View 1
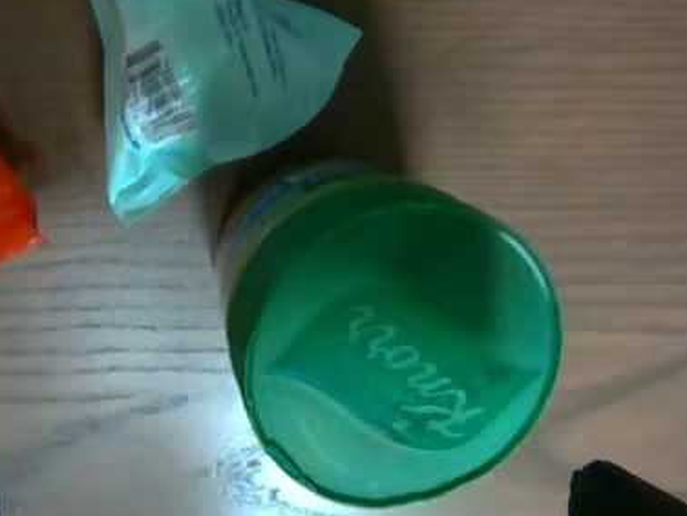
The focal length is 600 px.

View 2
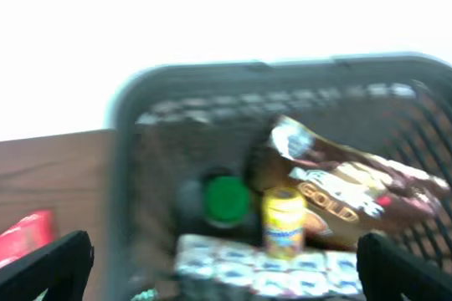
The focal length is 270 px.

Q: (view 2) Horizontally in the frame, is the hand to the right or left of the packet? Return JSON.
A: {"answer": "left"}
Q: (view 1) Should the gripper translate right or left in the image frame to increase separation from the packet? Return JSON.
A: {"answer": "right"}
